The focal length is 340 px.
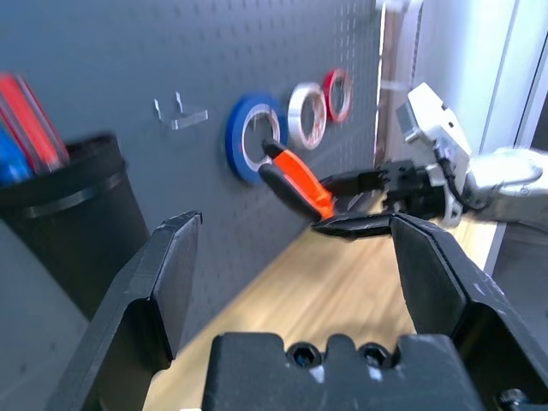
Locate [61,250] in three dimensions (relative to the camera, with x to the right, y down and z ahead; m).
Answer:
(-0.124, 0.026, 0.196)

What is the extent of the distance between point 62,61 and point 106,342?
26.3 cm

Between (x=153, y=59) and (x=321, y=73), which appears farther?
(x=321, y=73)

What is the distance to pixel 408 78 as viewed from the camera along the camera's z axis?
37.34 inches

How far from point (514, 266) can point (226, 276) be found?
4.363 ft

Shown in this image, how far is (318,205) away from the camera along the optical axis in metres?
0.318

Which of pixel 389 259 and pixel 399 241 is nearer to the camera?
pixel 399 241

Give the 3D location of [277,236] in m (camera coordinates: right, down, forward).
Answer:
(0.008, 0.051, 0.561)

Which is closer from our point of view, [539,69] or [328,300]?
[328,300]

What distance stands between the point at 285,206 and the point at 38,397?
15.19 inches

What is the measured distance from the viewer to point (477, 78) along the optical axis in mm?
854

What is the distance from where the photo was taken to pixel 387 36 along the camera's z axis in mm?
748

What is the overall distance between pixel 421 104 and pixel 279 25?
9.95 inches

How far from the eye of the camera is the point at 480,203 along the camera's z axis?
0.301 metres

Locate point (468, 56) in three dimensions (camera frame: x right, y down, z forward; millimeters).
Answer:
(492, -373, 837)

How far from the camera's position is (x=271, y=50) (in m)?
0.438

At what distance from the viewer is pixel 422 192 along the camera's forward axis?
0.984 ft

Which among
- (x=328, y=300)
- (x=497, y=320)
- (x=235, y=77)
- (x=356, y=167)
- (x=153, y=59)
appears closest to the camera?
(x=497, y=320)

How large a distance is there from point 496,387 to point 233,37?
1.301 feet

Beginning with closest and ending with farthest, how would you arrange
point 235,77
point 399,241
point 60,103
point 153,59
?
1. point 399,241
2. point 60,103
3. point 153,59
4. point 235,77

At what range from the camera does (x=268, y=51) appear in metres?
0.434

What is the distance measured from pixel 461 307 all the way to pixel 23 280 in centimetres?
31.1

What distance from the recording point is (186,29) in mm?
331
